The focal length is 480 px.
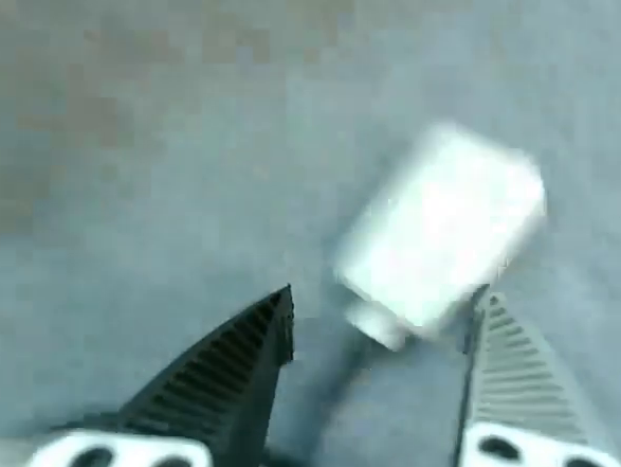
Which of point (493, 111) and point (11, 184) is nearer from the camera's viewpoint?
point (493, 111)

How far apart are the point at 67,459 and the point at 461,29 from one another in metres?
0.14

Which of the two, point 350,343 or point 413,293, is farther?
point 350,343

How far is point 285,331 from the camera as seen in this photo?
0.392 ft

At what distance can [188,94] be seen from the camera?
154 mm

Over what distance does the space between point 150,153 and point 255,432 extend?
0.314ft

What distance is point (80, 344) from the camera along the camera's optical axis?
0.15 m

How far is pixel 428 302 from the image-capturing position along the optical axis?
0.11 metres

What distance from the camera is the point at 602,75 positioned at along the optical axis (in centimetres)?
12.7

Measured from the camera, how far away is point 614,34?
0.13m

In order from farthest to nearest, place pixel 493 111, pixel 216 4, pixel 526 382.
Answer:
pixel 216 4, pixel 493 111, pixel 526 382

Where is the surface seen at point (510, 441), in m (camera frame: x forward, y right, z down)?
(0.074, 0.031, 0.032)

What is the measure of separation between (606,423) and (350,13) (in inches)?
5.23

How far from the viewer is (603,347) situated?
0.12 m

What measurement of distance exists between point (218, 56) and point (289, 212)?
0.06 metres

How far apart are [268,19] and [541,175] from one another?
94 mm

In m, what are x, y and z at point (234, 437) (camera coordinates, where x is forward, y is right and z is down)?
(0.083, -0.013, 0.035)

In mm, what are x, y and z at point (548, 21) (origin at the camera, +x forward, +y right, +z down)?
(132, 66, -59)

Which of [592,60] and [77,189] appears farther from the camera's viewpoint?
[77,189]

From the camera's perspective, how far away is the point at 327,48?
14.6 cm

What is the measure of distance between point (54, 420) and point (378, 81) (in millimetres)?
144

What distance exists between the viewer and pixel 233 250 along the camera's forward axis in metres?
0.14

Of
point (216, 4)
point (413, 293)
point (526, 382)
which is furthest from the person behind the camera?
point (216, 4)
